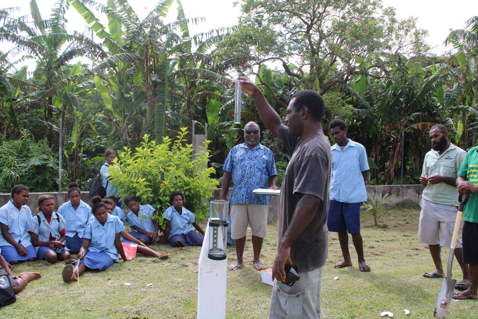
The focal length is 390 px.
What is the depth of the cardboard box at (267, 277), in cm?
442.2
